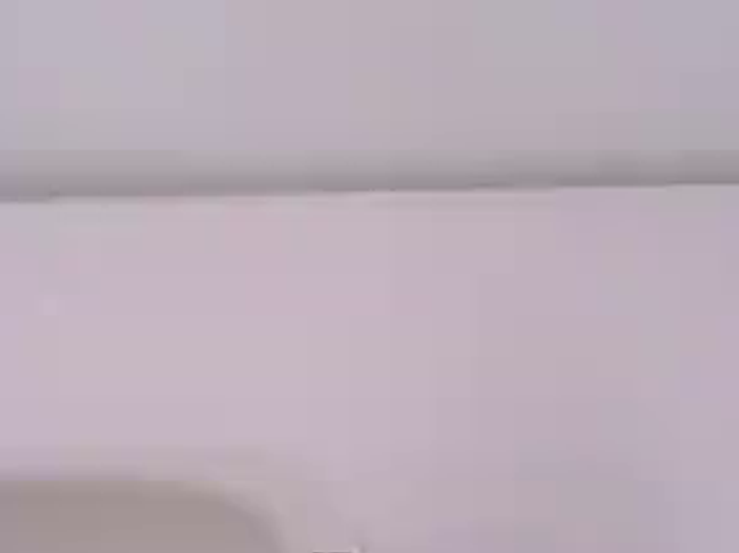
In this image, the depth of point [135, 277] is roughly 20 in.
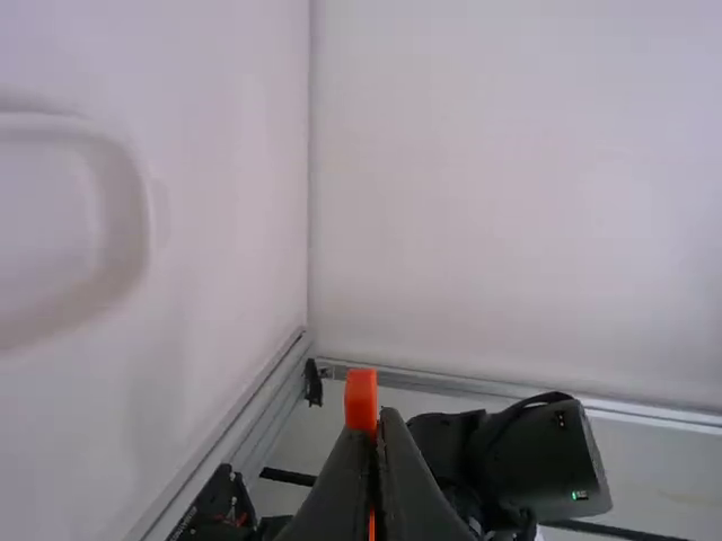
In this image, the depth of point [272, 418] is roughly 29 in.
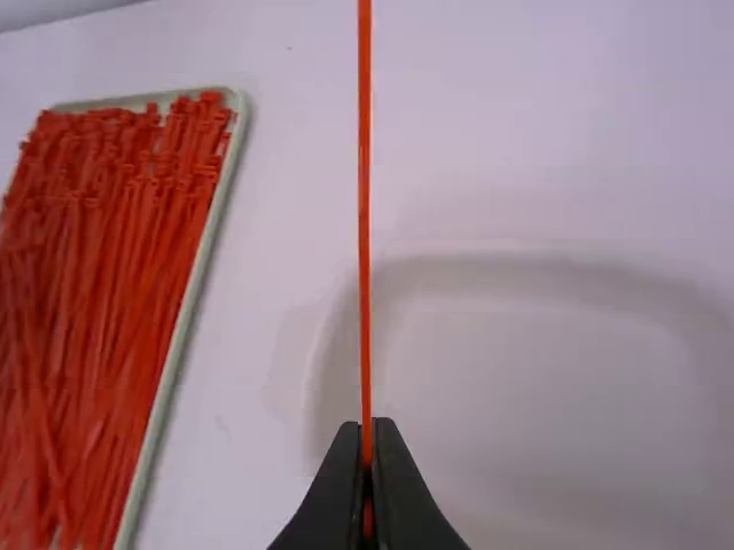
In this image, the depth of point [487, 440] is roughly 9 in.
